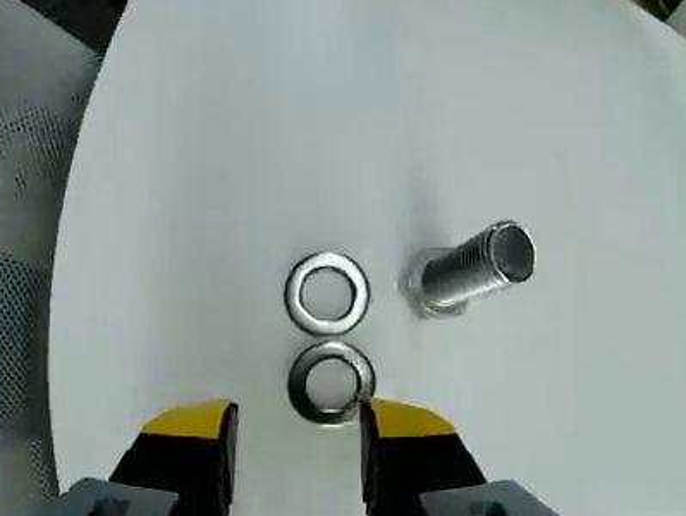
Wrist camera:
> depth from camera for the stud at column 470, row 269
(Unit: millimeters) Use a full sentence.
The camera is separated from the stud at column 470, row 269 by 110 mm.
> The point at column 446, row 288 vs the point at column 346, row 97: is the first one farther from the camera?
no
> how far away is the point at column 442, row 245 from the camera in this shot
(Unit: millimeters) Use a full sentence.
The point at column 442, row 245 has a depth from the camera of 171 mm.
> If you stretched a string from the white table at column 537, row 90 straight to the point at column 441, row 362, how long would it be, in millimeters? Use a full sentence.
In the real scene, the white table at column 537, row 90 and the point at column 441, row 362 are separated by 188 mm, point to point.
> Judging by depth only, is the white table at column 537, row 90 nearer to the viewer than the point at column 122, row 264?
no
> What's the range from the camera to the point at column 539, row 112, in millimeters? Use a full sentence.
The point at column 539, row 112 lies at roughly 199 mm from the camera.
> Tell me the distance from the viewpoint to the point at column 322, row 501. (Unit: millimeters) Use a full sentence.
The distance from the camera to the point at column 322, row 501 is 140 mm.
